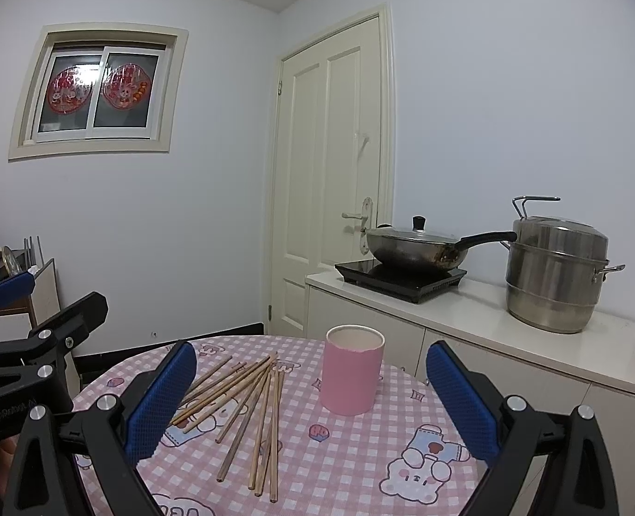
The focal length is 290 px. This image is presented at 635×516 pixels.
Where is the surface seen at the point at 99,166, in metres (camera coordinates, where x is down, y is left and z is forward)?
(-0.506, 1.186, 1.176)

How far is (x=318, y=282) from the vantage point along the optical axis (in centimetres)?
80.4

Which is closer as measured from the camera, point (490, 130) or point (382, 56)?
point (490, 130)

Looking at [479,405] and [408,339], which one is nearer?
[479,405]

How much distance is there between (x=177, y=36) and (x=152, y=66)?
0.248 meters

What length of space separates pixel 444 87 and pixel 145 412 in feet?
4.042

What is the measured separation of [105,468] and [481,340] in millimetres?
564

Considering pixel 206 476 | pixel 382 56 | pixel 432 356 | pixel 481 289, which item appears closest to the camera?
pixel 432 356

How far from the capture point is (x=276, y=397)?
14.80 inches

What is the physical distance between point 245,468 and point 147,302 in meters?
1.547

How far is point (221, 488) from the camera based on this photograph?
0.211 m

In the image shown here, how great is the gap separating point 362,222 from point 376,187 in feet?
0.575

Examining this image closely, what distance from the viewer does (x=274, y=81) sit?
169.9cm

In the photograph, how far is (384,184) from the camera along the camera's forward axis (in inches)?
46.31

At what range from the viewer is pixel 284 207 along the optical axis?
68.29 inches

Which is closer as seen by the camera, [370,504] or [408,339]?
[370,504]

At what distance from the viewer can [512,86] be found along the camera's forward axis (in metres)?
0.699

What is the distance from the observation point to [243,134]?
168.8 centimetres

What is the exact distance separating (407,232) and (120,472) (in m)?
0.855

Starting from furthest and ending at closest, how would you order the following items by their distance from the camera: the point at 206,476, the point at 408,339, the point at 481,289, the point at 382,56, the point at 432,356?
the point at 382,56 → the point at 481,289 → the point at 408,339 → the point at 206,476 → the point at 432,356

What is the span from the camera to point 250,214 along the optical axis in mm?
1829

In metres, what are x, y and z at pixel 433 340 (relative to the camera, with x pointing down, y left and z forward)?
(0.169, -0.241, 0.543)

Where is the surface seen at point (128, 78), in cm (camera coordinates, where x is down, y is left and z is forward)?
(-110.0, 113.5, 120.2)
